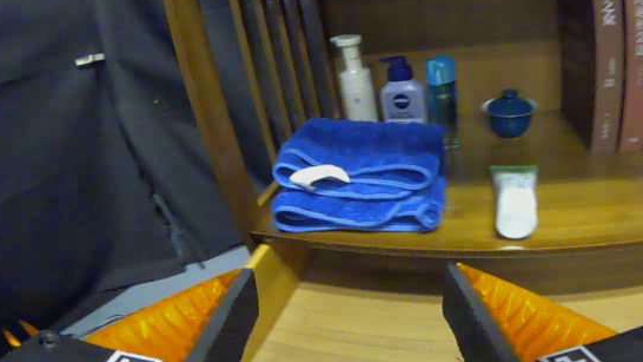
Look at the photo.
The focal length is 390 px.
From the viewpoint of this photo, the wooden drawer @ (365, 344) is 382 millimetres away.
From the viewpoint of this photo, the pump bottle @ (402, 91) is 496 millimetres away.
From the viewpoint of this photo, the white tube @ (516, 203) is 343 millimetres away.
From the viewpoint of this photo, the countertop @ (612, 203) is 316 millimetres away.
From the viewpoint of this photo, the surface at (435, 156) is 392 millimetres away.
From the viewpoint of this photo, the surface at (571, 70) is 440 millimetres away.
